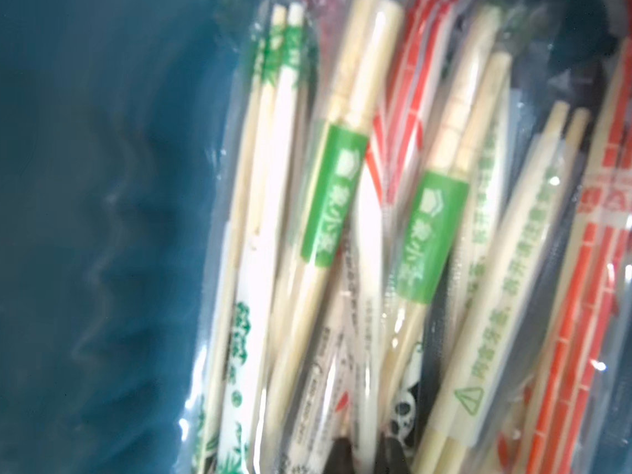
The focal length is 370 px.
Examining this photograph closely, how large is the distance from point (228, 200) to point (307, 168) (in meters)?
0.03

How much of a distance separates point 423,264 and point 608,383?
57 mm

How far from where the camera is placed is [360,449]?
0.09 metres

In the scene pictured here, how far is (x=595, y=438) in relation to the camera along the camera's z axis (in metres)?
0.09

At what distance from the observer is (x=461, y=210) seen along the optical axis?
89 millimetres

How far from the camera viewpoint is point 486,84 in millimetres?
87

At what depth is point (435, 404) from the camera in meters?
0.10

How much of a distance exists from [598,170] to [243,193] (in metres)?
0.09

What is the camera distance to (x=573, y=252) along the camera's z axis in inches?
3.36

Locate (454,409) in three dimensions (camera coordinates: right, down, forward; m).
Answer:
(0.036, 0.042, 0.091)

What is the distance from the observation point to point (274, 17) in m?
0.10

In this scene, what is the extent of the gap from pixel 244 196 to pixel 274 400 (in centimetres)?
5.0

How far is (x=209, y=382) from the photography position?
0.11 m

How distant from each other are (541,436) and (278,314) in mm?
73

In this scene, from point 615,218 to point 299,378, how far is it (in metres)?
0.09

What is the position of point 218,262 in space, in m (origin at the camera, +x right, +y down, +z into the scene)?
(-0.028, 0.007, 0.113)

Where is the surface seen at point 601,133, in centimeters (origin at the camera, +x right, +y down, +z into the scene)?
(6.7, -2.3, 8.1)

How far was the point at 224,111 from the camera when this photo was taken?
105 millimetres
